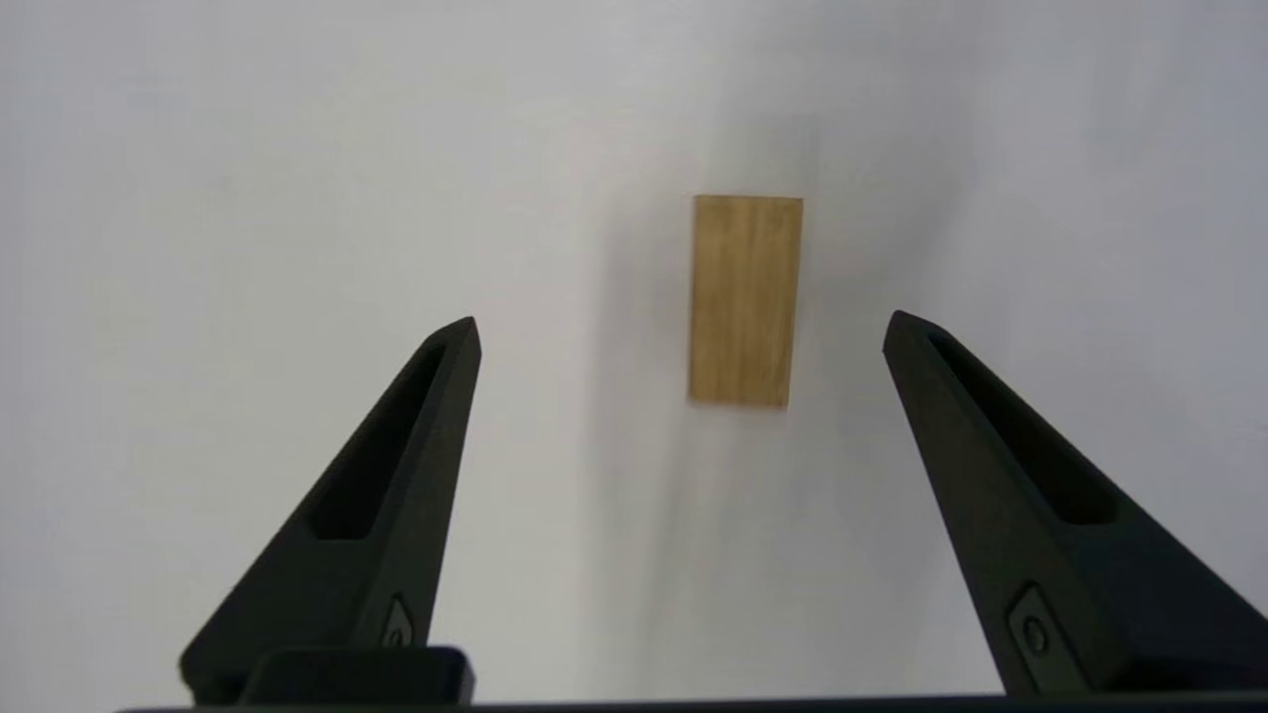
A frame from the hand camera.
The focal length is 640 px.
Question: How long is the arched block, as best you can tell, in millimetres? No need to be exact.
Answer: 58

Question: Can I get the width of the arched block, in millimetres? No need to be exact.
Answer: 28

